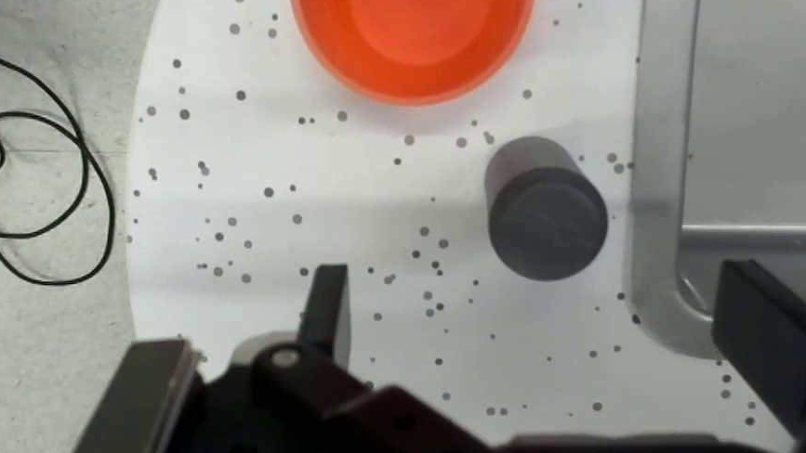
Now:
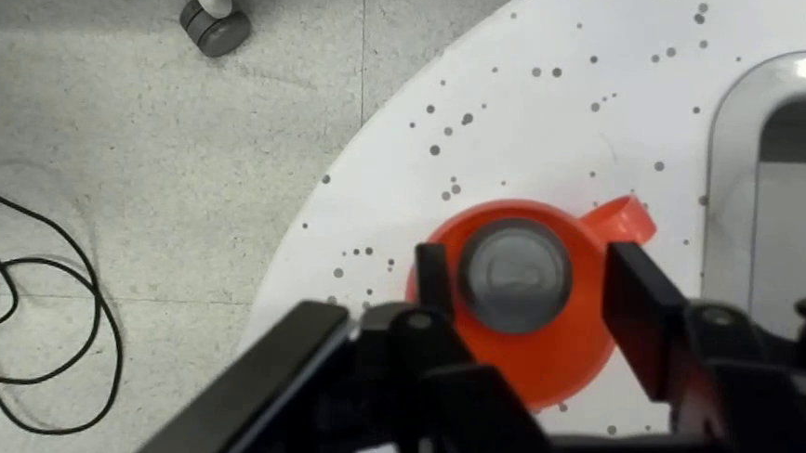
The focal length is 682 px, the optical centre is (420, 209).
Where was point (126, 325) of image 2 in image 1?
[115, 178]
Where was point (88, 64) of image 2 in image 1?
out of view
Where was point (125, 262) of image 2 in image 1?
[107, 114]
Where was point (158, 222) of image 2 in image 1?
[137, 72]
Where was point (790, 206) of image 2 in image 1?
out of view
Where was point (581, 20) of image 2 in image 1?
out of view
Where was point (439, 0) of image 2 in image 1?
out of view
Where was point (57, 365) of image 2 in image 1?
[51, 219]
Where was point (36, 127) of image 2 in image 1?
out of view
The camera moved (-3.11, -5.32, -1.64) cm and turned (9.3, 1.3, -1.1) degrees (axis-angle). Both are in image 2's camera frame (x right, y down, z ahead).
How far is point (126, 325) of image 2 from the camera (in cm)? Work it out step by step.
Match in image 1: (115, 178)
Lens distortion: small
Without the rotation = (115, 178) rotated by (-9.3, -1.3, 1.1) degrees = (94, 283)
Parallax in y = 283 − 325 = -42 px
Pixels from centre = 283 − 209 = 74 px
Depth = (focal length × move down − pixels from centre × move ahead) ÷ parallax = (682 × (-5.32) − 74 × (-1.64)) ÷ (-42) = (-3628.24 − (-121.36)) ÷ (-42) = -3506.88 ÷ (-42) = 83.5 cm
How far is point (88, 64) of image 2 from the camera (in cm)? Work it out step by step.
Match in image 1: out of view, so can't triangulate
Depth ≈ 81.4 cm
